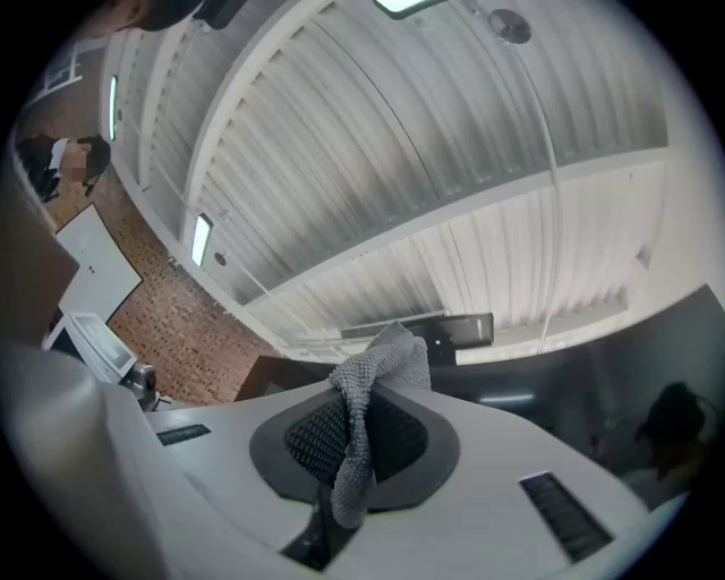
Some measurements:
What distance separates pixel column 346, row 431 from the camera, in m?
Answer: 0.086 m
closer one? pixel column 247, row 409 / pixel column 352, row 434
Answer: pixel column 247, row 409
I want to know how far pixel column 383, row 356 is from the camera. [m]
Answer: 0.109 m
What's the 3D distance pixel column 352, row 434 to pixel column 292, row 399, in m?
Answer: 0.044 m
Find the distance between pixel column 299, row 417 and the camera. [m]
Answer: 0.064 m
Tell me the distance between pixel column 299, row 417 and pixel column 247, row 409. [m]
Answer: 0.028 m
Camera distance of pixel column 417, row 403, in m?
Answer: 0.072 m
